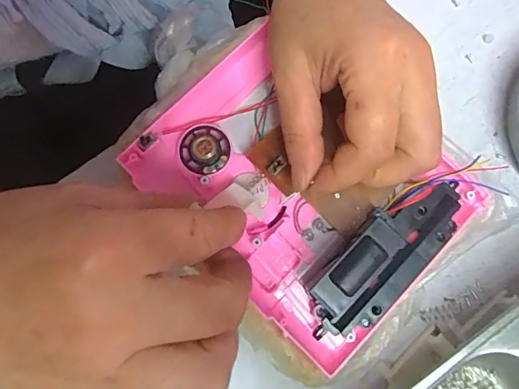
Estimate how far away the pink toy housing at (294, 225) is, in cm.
24.1
